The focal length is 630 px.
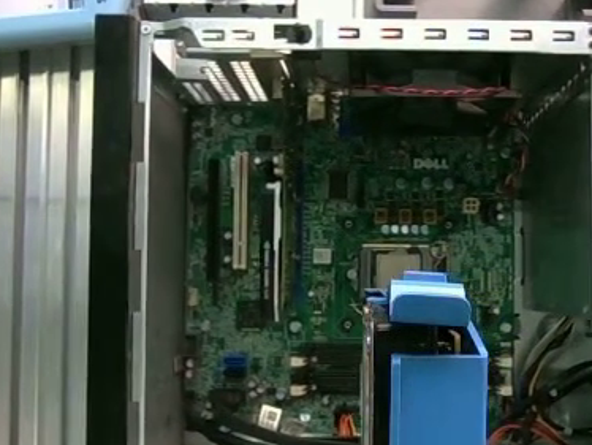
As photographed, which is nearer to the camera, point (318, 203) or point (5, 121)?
point (318, 203)

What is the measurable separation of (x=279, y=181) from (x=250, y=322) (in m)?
0.117

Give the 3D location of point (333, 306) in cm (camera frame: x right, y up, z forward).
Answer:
(2.8, -6.2, 46.2)

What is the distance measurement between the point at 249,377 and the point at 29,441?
0.181 m

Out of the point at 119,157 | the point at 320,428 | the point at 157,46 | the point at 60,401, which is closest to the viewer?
the point at 119,157

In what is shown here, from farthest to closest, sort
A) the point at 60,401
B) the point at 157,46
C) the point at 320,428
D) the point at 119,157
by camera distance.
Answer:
the point at 60,401
the point at 320,428
the point at 157,46
the point at 119,157

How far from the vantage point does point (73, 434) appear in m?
0.493

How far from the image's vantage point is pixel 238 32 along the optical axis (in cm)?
32.7

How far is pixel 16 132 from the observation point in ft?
1.705

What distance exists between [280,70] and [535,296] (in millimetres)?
235

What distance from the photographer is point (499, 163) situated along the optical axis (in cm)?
46.0

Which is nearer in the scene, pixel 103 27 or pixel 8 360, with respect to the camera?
pixel 103 27

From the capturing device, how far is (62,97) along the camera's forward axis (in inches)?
20.38

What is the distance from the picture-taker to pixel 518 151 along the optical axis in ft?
1.504

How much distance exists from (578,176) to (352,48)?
0.144 metres

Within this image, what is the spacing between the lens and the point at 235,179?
0.466 metres

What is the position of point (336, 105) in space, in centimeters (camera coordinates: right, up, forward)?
(3.0, 8.5, 46.1)

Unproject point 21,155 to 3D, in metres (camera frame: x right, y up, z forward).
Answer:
(-0.212, 0.051, 0.519)

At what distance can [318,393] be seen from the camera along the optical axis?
451mm

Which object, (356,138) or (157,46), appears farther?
(356,138)

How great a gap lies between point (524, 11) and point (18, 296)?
1.483ft

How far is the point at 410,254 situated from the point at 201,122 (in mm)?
185

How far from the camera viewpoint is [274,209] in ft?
1.325
